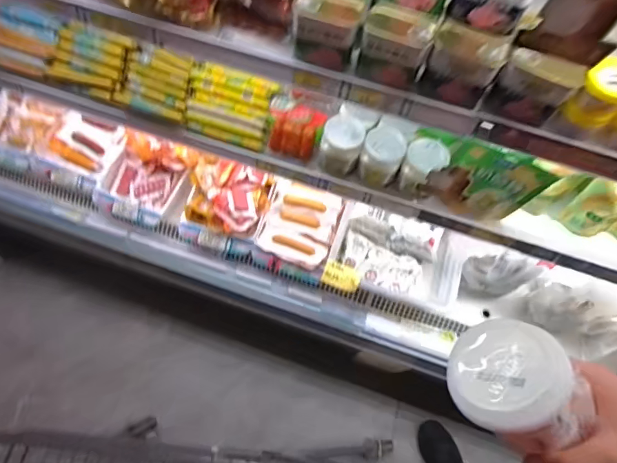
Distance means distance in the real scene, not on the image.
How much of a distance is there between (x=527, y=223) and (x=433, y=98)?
0.517 meters

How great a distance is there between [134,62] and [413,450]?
53.18 inches

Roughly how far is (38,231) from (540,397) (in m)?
1.412

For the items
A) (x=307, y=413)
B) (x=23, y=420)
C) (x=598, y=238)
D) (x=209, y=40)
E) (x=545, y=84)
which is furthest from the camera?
(x=307, y=413)

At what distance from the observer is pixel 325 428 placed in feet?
4.346

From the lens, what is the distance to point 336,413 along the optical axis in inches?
52.99

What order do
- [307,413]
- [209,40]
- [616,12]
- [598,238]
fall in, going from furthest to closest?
1. [307,413]
2. [598,238]
3. [209,40]
4. [616,12]

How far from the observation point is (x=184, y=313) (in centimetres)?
134.5

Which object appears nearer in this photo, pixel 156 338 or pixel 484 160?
pixel 484 160

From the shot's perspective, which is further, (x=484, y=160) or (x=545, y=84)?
(x=484, y=160)

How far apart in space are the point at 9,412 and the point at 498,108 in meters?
1.335

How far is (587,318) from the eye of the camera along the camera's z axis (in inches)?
42.57

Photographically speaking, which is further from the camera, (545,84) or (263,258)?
(263,258)

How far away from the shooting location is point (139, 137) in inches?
44.76

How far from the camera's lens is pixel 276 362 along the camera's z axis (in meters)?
1.362

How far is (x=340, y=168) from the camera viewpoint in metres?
0.875

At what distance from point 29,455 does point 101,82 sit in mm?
777

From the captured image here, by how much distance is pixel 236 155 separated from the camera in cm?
94.3

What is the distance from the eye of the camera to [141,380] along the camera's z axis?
133.5 cm

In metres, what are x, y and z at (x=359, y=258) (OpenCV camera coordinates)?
(0.133, 0.070, 1.077)

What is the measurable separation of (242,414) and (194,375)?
199 mm

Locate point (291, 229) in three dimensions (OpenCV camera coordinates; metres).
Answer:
(-0.045, -0.007, 1.090)

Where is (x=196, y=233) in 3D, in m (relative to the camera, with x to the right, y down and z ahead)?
(-0.298, 0.004, 1.073)
